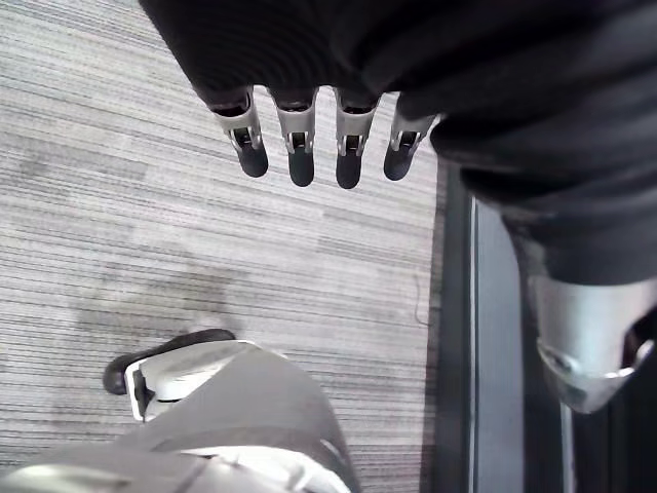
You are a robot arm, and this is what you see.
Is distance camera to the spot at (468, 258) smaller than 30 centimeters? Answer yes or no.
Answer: no
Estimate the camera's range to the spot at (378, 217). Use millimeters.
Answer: That's 657 millimeters.
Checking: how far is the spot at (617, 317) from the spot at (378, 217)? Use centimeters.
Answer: My estimate is 58.7 centimeters.
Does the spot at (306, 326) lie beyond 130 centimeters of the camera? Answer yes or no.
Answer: no
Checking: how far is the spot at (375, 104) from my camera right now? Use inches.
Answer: It's about 4.8 inches away.
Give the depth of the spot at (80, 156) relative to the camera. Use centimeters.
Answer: That's 50.1 centimeters.
